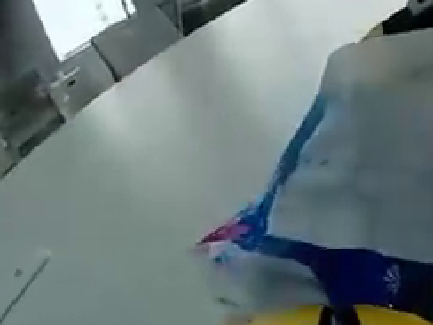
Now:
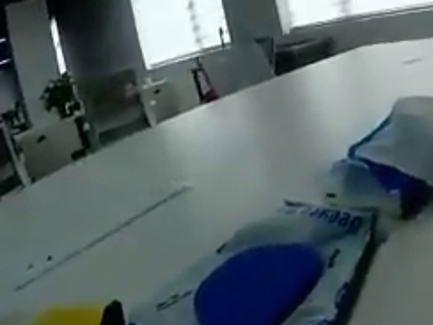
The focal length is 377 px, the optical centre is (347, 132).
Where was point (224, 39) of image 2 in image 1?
[129, 11]
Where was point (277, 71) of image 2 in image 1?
[185, 32]
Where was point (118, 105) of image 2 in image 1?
[33, 110]
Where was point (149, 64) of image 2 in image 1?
[61, 56]
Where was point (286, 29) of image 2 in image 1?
out of view
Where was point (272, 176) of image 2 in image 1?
[145, 232]
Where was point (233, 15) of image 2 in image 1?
out of view
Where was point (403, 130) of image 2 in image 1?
[352, 132]
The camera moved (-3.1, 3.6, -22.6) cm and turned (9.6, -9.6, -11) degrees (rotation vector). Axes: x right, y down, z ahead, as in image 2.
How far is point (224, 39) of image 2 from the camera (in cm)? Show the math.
Same point in image 1: (129, 11)
Lens distortion: too large to triangulate
Depth by eye ~ 350.0 cm
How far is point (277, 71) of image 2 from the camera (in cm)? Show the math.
Same point in image 1: (185, 32)
Lens distortion: too large to triangulate
Depth by eye ~ 252.8 cm
